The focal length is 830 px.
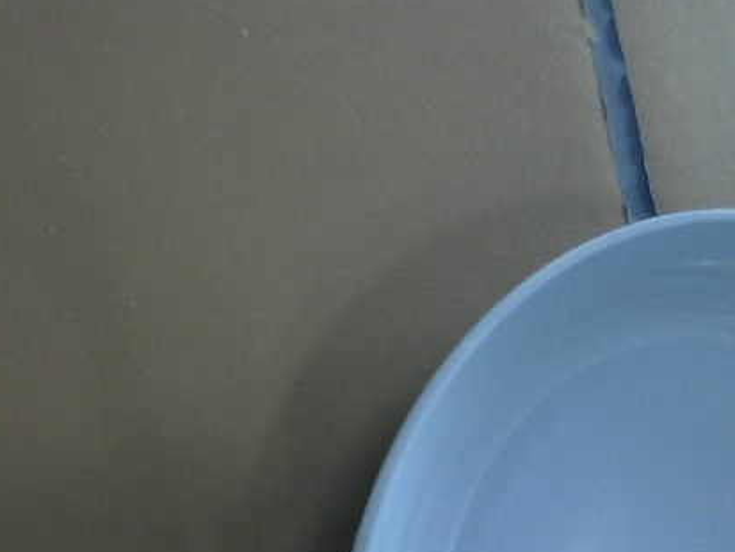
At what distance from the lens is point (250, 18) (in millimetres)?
192

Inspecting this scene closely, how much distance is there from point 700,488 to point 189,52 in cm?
16.0

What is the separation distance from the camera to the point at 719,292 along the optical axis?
8.16 inches

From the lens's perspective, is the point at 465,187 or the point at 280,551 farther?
the point at 465,187

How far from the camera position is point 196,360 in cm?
17.7

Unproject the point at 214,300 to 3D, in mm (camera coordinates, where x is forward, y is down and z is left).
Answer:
(180, 5, 34)

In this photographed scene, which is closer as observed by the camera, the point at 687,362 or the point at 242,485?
the point at 242,485

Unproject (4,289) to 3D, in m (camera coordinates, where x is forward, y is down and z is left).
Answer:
(0.167, 0.003, 0.075)

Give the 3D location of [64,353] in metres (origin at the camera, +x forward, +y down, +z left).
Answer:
(0.169, 0.016, 0.062)

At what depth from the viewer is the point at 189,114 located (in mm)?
184

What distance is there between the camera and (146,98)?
181 mm

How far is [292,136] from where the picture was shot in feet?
0.628

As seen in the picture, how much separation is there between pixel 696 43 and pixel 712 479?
0.386ft

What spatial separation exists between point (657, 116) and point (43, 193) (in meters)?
0.158

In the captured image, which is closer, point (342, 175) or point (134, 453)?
point (134, 453)

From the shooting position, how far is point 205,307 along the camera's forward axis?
179 millimetres

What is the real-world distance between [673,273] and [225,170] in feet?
0.355

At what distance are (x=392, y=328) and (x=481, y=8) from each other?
0.087m

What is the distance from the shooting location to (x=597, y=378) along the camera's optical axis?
20.0cm

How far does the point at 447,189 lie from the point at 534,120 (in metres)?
0.032

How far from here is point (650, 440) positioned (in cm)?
20.5
